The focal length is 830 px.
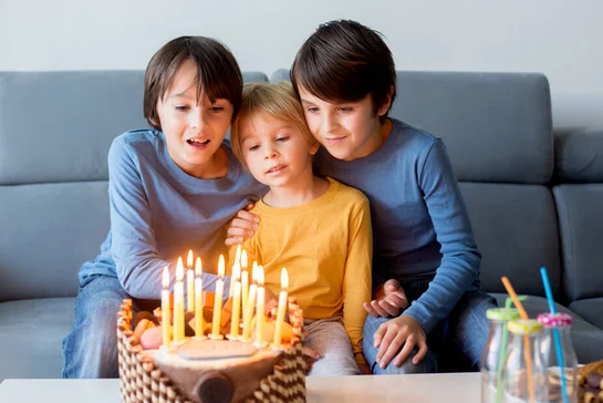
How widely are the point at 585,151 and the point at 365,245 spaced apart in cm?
105

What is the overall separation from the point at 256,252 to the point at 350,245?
215mm

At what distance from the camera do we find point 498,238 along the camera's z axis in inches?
95.0

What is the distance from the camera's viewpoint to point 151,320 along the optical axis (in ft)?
4.57

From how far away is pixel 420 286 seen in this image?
194 cm

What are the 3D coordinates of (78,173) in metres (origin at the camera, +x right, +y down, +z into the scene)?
(-0.63, -0.08, 2.35)

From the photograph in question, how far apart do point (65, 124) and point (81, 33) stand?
0.45m

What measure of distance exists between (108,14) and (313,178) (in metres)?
1.11

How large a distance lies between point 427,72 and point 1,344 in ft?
4.66

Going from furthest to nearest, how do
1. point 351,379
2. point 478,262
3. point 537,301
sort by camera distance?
point 537,301 > point 478,262 > point 351,379

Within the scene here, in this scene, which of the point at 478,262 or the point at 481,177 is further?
the point at 481,177

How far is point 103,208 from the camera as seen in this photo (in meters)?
2.33

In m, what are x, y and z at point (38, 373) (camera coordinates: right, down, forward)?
(-0.58, 0.38, 1.84)

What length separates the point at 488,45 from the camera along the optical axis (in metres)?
2.82

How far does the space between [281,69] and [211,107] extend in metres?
0.80

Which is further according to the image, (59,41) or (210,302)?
(59,41)

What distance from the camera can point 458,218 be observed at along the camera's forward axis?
185 centimetres

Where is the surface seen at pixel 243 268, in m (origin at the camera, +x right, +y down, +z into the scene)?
(-0.09, 0.11, 1.31)

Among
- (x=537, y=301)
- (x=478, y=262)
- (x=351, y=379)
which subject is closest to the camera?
(x=351, y=379)

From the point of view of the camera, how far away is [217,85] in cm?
180

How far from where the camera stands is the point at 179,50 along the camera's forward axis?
72.1 inches

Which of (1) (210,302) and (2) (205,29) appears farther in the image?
(2) (205,29)

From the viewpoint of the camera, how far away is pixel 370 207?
1.93 metres
